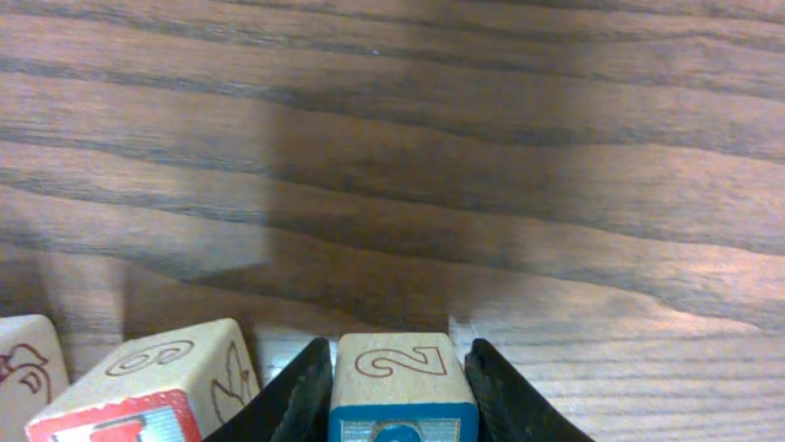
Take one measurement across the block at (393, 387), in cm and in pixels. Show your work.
Real span ≈ 2.6 cm
Opposite edges: (334, 387), (469, 387)
Span in the image = 469 - 334 = 135 px
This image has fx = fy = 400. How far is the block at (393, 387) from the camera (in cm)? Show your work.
Distance from the camera = focal length · real span / span in the image = 400 · 2.6 / 135 = 7.7 cm
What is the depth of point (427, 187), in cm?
9.9
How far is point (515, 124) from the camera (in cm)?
9.8
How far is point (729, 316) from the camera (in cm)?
11.3
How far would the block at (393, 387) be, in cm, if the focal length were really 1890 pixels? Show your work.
Distance from the camera = focal length · real span / span in the image = 1890 · 2.6 / 135 = 36.4 cm
